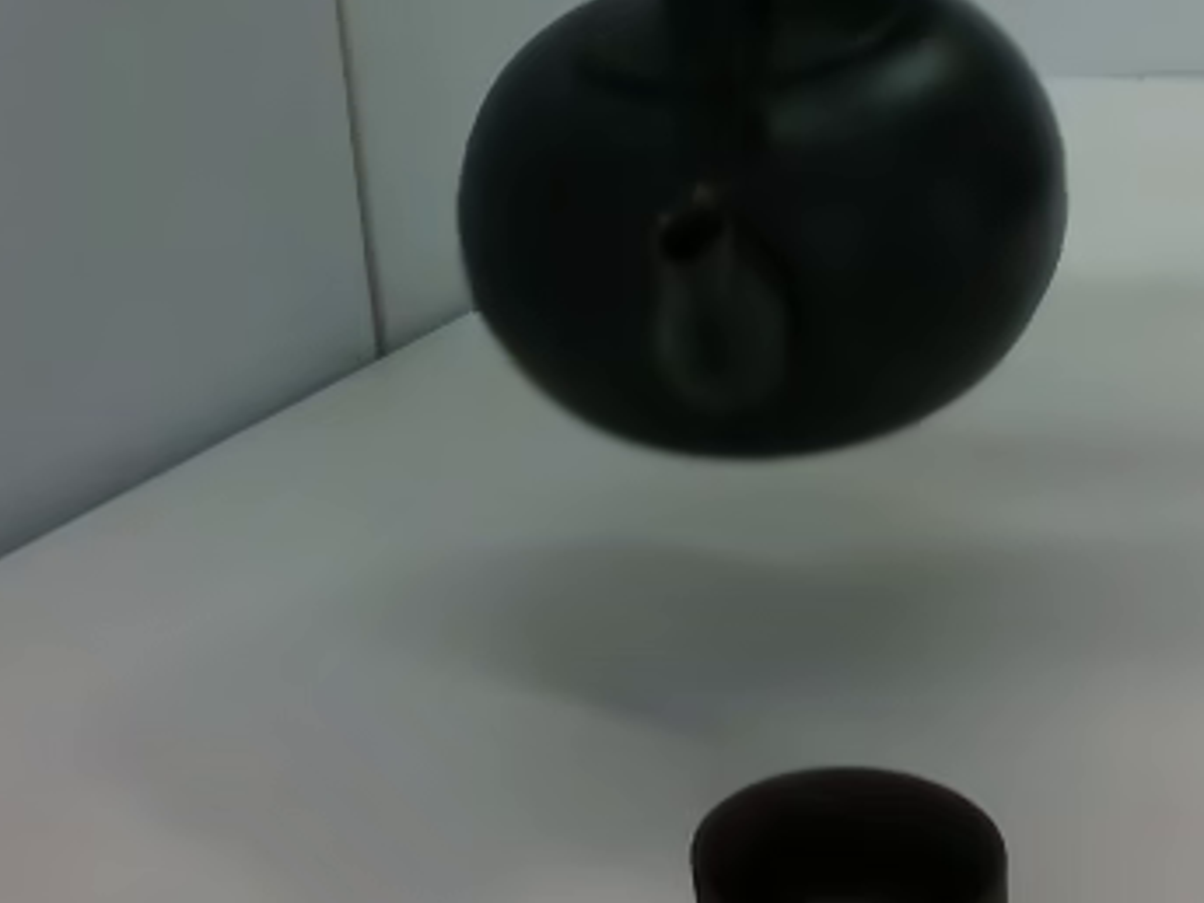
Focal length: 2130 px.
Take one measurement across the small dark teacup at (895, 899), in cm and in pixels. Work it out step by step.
Physical span ≈ 4.9 cm
Endpoints: (698, 899), (1006, 899)
Span in pixels = 1006 − 698 = 308 px
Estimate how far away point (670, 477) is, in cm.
58.4
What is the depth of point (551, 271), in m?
0.42
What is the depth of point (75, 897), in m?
0.42
